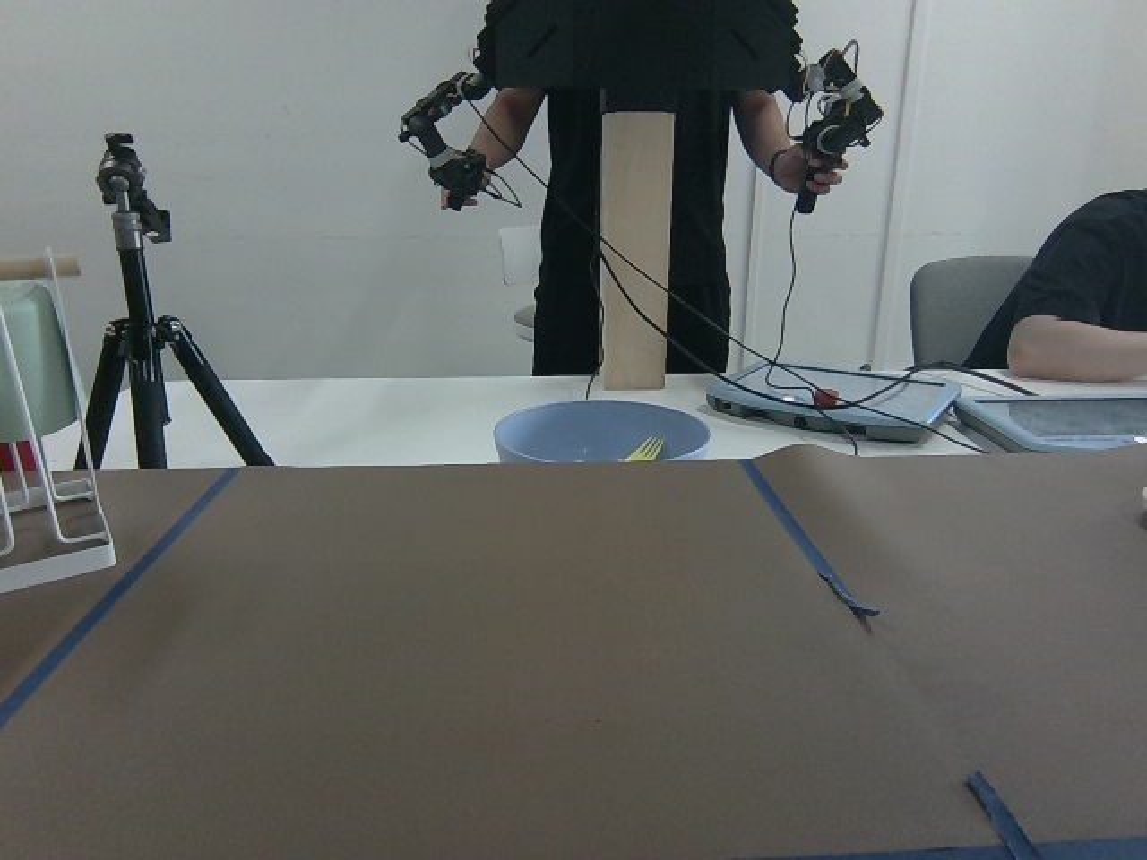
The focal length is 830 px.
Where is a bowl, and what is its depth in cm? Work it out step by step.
Location: (570, 430)
Endpoints: (495, 430), (708, 430)
Apparent span = 708 - 495 = 213 px
True span ≈ 19.5 cm
Depth = focal length × true span / apparent span = 830 × 19.5 / 213 = 76.0 cm
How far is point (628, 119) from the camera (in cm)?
114.1
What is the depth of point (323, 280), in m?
2.416
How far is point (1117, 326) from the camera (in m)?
1.351
